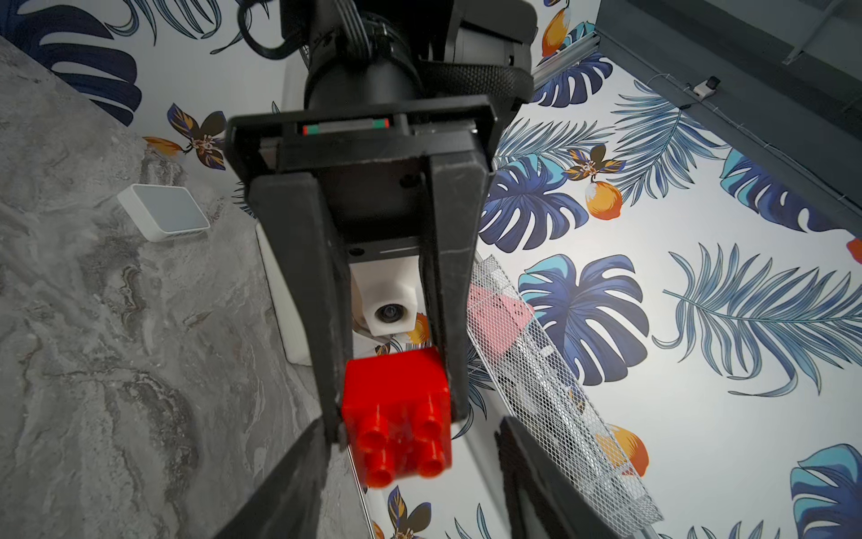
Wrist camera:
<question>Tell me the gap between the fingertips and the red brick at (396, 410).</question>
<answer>It's 0.01 m.</answer>
